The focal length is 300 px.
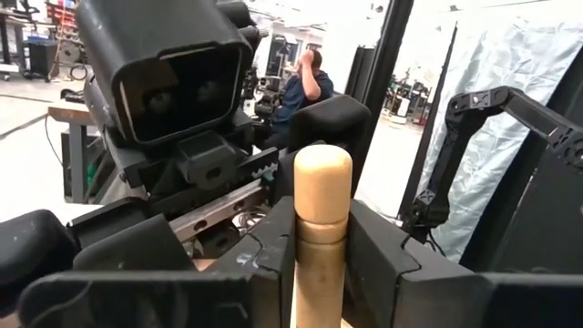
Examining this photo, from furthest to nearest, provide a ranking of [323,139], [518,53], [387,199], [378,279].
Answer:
[387,199], [518,53], [323,139], [378,279]

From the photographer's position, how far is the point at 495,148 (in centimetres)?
170.9

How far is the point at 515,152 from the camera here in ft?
5.311

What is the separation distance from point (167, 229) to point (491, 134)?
203.2 cm

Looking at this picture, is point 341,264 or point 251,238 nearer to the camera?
point 251,238

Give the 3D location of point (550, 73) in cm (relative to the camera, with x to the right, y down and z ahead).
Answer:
(133.9, -48.4, 151.9)

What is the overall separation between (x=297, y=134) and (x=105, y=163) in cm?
214.4

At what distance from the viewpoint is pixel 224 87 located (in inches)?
5.15

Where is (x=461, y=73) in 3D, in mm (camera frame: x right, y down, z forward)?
(1148, -636, 2000)

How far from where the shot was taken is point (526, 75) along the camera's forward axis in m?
1.622

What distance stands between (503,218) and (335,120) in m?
2.178

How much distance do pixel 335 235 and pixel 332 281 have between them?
1.9 centimetres

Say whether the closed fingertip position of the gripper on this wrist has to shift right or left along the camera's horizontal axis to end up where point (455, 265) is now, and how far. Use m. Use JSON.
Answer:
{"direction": "right", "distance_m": 0.024}

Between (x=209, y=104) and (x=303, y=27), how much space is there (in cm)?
499.8

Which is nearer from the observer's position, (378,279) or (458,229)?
(378,279)

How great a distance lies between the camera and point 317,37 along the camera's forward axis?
471.7cm

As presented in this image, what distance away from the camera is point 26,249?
0.096 m

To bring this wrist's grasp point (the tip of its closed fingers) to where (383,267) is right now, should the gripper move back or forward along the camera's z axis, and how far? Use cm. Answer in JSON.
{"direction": "back", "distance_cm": 3.9}

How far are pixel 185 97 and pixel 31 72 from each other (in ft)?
19.563

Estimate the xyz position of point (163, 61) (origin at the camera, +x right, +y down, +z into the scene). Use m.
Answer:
(-0.047, -0.038, 0.107)

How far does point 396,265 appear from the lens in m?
0.064

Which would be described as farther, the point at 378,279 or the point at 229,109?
the point at 229,109

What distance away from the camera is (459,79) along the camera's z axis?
200.4 cm

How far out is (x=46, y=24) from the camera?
4.363 metres

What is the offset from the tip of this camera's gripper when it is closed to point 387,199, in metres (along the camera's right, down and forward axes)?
(1.034, 0.354, 3.162)

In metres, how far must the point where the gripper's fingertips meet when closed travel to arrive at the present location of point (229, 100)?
0.070

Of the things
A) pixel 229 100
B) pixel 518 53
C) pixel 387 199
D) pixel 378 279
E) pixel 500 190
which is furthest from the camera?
pixel 387 199
